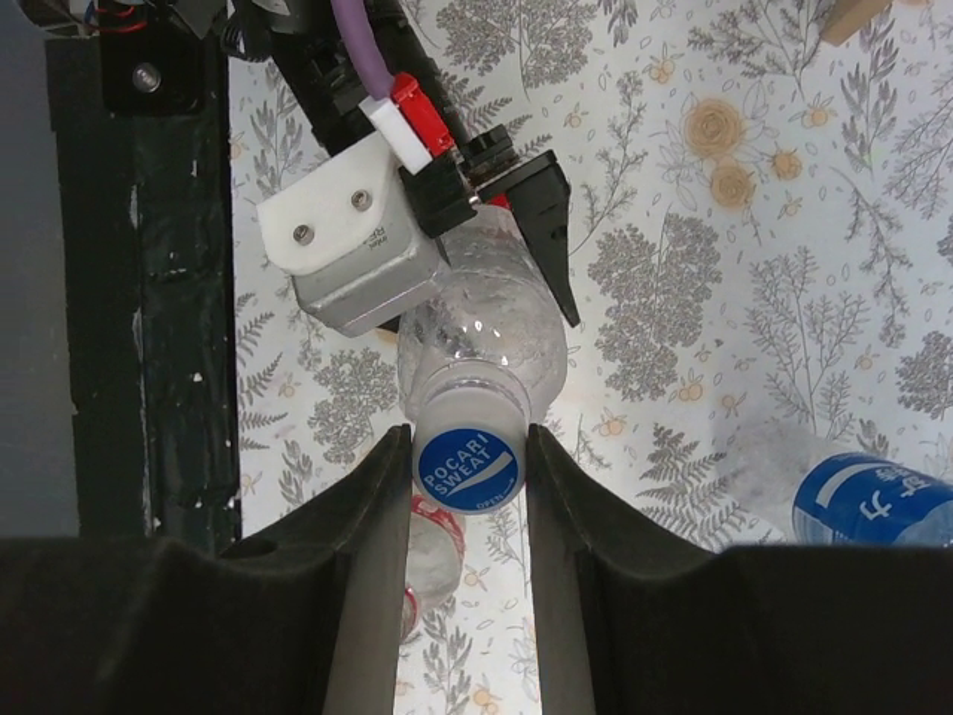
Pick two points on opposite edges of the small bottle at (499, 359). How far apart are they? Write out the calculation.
Real span ≈ 5.5 cm
Edges: (398, 359), (566, 359)
Span in the image = 566 − 398 = 168 px
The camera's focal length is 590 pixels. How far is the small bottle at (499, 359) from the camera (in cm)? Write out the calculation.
Distance from the camera = focal length × real span ÷ span in the image = 590 × 5.5 ÷ 168 = 19.3 cm
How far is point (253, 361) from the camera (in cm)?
41.8
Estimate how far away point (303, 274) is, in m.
0.168
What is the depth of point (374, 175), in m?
0.164
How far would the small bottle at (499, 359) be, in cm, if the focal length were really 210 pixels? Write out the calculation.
Distance from the camera = focal length × real span ÷ span in the image = 210 × 5.5 ÷ 168 = 6.9 cm
